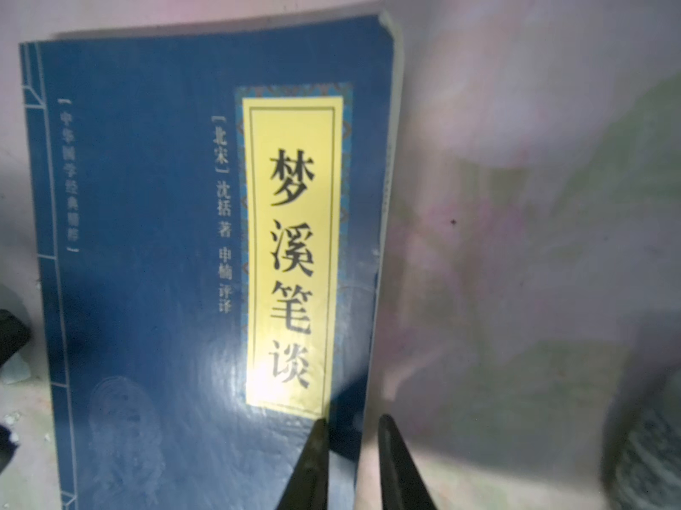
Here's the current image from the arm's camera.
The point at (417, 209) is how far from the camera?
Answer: ~8.8 centimetres.
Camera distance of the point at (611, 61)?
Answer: ~7.3 centimetres.
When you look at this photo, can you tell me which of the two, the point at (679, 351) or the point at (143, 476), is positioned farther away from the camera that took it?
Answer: The point at (143, 476).
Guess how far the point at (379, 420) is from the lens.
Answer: ~9.1 centimetres.
